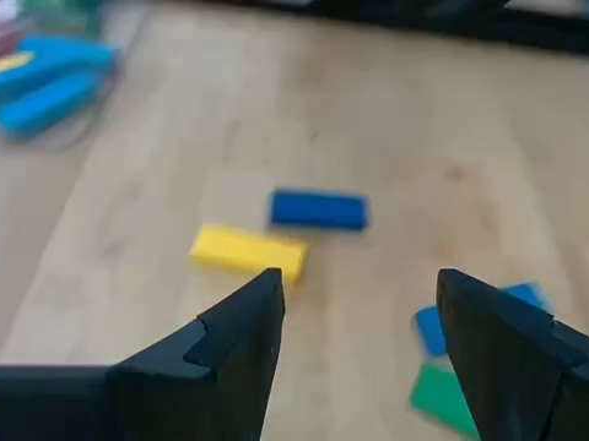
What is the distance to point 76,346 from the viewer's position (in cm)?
23.8

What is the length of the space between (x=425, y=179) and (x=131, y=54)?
0.300 metres

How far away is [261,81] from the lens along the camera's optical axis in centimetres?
38.9

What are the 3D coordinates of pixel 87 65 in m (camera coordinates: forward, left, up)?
(0.351, 0.175, 0.132)

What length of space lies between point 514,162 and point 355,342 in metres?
0.239

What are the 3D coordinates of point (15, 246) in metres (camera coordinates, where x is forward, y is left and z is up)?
(0.271, 0.181, -0.017)

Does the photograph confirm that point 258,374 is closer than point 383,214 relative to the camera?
Yes

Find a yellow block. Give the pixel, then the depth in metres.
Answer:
[249, 249], 0.269 metres

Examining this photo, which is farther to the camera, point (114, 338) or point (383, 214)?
point (383, 214)

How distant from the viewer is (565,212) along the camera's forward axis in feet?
1.080

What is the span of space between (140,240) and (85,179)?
0.071 metres

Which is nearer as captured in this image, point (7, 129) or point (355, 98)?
point (7, 129)

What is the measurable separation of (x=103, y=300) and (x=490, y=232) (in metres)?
0.285

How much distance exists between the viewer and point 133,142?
330 mm

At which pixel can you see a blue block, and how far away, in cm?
[319,210], 29.0 cm

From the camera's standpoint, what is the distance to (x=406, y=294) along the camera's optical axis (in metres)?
0.273

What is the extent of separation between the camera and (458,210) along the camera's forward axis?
1.048 feet

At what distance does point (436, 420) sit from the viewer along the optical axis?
22.8 cm

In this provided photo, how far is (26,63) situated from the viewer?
0.332m
